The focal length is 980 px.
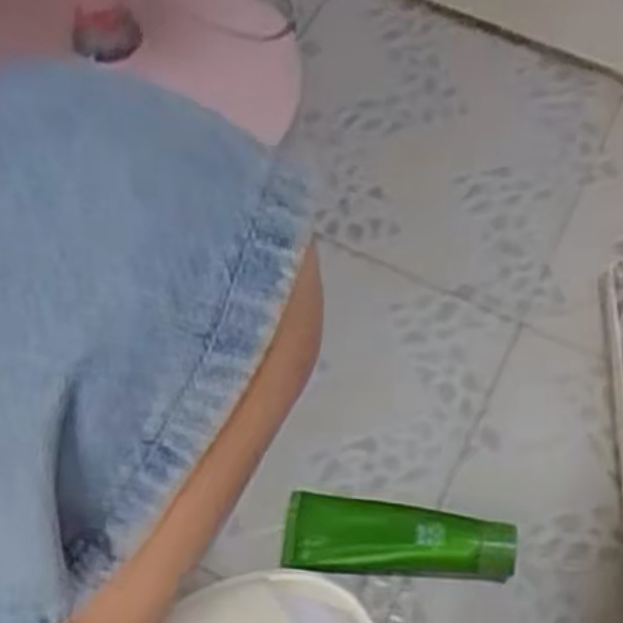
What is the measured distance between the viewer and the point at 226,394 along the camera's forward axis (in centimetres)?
27.2

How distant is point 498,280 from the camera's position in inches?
32.85

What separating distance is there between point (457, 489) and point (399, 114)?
35.7 centimetres

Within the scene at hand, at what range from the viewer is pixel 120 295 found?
0.829 feet

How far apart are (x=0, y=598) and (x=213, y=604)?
0.356 m

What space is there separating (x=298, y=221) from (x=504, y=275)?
595 mm

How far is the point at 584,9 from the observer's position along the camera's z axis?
40.63 inches

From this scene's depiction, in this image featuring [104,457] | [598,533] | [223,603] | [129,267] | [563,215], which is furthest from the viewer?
[563,215]

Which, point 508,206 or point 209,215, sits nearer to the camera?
point 209,215

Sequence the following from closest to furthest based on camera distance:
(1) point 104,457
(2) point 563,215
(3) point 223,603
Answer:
(1) point 104,457
(3) point 223,603
(2) point 563,215

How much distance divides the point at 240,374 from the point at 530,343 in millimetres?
577

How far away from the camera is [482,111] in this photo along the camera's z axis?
0.944 metres

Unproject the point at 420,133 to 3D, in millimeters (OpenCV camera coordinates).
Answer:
(99, -160, 912)

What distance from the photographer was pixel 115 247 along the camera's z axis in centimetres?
25.2

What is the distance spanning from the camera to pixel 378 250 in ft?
2.750

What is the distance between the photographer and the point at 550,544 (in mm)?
715

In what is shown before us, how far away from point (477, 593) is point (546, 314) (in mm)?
247

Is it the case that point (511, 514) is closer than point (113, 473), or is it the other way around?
point (113, 473)

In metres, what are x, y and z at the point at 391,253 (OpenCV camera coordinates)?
(0.067, -0.048, 0.836)

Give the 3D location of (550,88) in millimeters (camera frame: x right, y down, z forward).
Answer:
(223, -206, 940)

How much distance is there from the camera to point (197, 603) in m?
0.638

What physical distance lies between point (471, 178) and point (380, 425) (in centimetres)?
26.0
